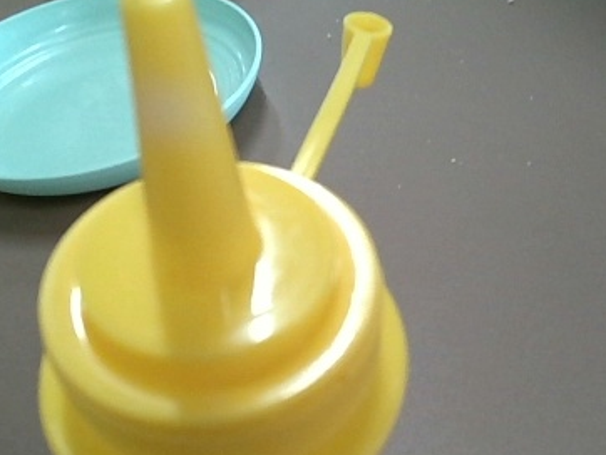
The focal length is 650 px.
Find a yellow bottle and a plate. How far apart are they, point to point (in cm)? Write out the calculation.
Yellow bottle: pixel (225, 370), depth ≈ 6.2 cm
Plate: pixel (24, 111), depth ≈ 38.9 cm
Offset in the image plane ≈ 20.7 cm
Depth offset = 38.9 - 6.2 = 32.7 cm
Total distance = √(offset in the image plane² + depth offset²) = √(20.7² + 32.7²) = 38.7 cm
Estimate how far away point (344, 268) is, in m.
0.071
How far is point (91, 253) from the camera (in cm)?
7.0
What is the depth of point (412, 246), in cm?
29.6
